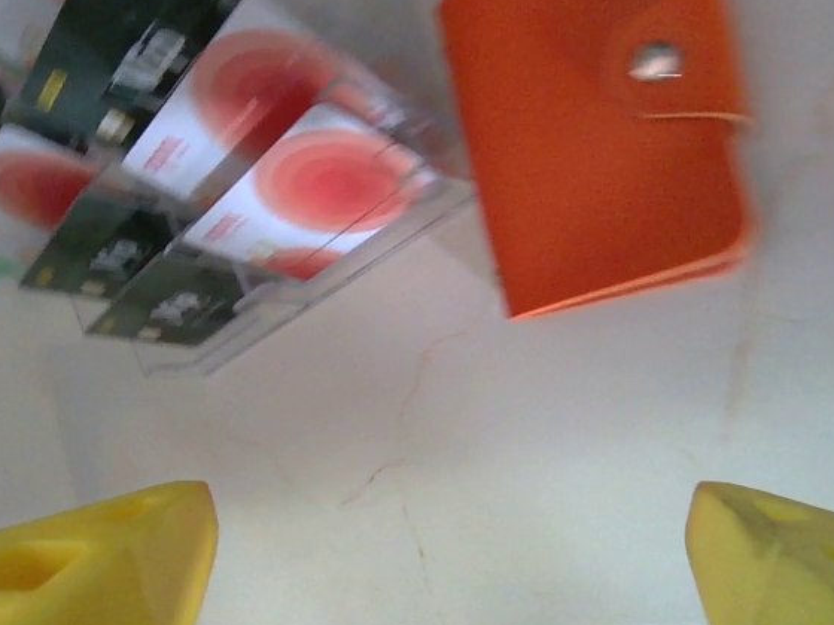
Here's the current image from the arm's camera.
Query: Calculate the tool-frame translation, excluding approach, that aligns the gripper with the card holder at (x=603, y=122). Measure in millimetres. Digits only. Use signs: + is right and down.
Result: [+39, -46]
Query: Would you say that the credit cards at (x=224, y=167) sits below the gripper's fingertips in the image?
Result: no
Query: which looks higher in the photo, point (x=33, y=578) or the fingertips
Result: the fingertips
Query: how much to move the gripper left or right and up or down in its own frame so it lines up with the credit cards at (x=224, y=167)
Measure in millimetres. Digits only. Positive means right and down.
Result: [-77, -24]
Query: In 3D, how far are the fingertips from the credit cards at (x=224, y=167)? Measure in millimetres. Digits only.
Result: 151
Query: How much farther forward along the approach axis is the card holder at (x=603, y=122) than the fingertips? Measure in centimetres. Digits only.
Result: 8.6
